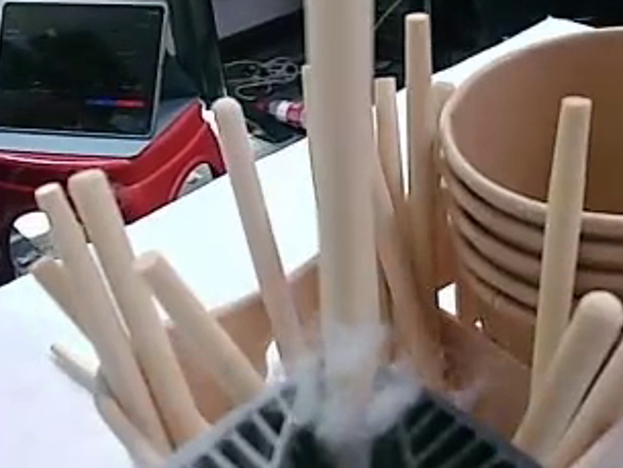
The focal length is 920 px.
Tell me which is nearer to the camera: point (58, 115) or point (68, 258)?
point (68, 258)

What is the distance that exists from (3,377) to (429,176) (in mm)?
293

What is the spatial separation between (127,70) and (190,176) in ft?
0.647

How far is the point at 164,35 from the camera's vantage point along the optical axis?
53.82 inches

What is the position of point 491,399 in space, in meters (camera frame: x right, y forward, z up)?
(0.036, 0.185, -0.034)

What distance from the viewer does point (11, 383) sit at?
0.418 meters

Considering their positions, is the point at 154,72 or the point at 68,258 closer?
the point at 68,258

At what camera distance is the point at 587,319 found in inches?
5.37

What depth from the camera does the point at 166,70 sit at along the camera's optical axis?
1411 mm

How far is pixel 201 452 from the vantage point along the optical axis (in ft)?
0.358

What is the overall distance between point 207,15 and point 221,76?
18.1 cm

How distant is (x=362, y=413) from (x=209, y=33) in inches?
97.14

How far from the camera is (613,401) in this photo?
145mm

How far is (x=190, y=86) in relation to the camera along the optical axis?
1.469 meters

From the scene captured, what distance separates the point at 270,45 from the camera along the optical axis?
2.857 meters

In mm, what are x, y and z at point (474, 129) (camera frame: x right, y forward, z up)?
(35, 193, 22)

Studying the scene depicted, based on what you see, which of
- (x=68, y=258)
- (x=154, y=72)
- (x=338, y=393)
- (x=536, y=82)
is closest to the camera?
(x=338, y=393)

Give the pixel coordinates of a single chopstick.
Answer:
(338,27)
